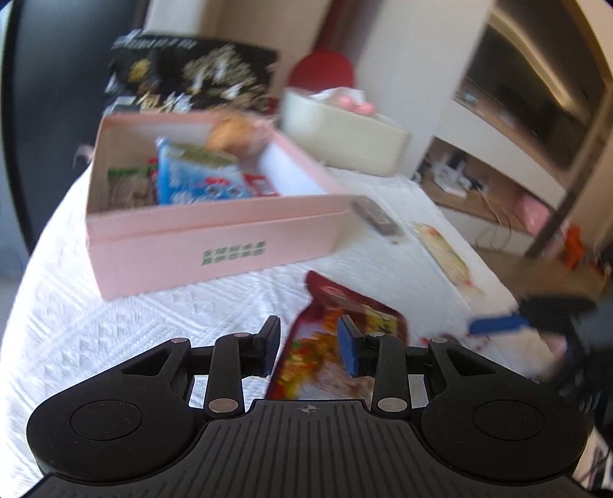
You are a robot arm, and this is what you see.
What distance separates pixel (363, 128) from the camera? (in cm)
41.5cm
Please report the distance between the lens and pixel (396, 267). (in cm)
29.3cm
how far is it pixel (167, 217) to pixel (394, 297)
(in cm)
20.3cm
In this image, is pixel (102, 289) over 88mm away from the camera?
yep
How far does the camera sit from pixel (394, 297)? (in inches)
10.1in
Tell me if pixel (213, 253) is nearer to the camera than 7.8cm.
nope
